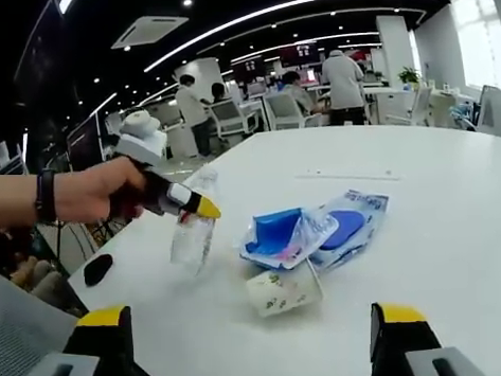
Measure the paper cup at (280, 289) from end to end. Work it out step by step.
Physical span ≈ 8.0 cm
Opposite edges: (249, 299), (317, 279)
Span in pixels = √((317 - 249)² + (299 - 279)²) = 71 px
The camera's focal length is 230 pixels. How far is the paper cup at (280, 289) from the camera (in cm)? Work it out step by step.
Distance from the camera = focal length · physical span / span in pixels = 230 · 8.0 / 71 = 25.9 cm
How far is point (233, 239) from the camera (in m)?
0.430
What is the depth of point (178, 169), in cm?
373.1
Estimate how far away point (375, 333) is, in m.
0.079
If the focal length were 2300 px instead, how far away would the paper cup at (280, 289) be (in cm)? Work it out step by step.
Distance from the camera = focal length · physical span / span in pixels = 2300 · 8.0 / 71 = 259.2 cm
